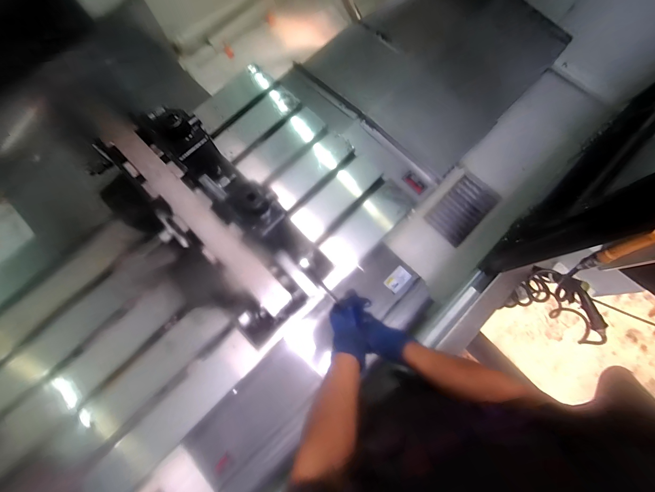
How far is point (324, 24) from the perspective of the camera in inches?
67.49

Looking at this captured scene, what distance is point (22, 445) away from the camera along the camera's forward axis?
25.88 inches

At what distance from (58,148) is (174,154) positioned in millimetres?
1232

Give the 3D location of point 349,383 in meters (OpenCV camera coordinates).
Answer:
(0.033, 0.202, 0.434)

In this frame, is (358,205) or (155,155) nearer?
(155,155)

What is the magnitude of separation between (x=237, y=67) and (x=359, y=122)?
111.0 centimetres

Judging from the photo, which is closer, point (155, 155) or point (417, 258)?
point (155, 155)

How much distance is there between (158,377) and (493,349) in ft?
4.853

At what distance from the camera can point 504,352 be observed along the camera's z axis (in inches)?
59.18

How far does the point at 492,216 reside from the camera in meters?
1.512

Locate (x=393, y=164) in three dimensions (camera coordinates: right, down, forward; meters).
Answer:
(0.187, -0.232, 0.842)

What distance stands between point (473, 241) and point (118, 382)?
1.523 metres

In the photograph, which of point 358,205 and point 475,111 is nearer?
point 358,205

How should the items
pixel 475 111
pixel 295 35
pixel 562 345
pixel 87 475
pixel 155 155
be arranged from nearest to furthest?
pixel 155 155
pixel 87 475
pixel 475 111
pixel 562 345
pixel 295 35

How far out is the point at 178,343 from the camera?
2.189 feet

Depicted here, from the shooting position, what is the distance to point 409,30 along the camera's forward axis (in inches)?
45.00

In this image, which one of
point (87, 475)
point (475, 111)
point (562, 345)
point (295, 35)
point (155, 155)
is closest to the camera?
point (155, 155)

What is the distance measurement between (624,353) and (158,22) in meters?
2.809

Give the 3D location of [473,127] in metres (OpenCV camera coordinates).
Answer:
(0.611, -0.494, 1.240)

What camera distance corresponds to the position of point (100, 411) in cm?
62.0

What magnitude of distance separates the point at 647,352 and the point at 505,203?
3.590 ft

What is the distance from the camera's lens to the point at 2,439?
64.7 centimetres

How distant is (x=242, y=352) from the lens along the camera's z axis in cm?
65.3
